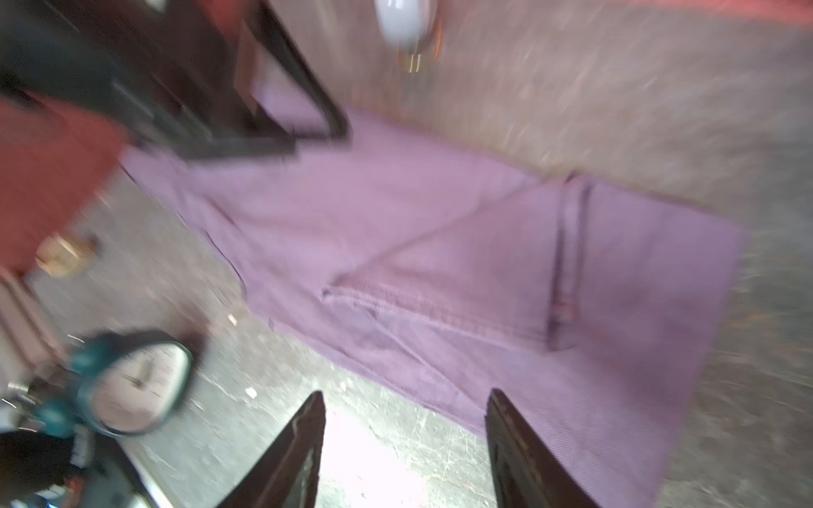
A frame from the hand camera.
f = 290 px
Compute the lateral displacement of the cloth at (458, 276) from the center of the fingertips. [centimetres] Reply in plain English.
Around 5.8 cm right.
What's the remaining forward stroke to the cloth at (458, 276) in centimetres? Reply in plain English.
It's 17.3 cm.
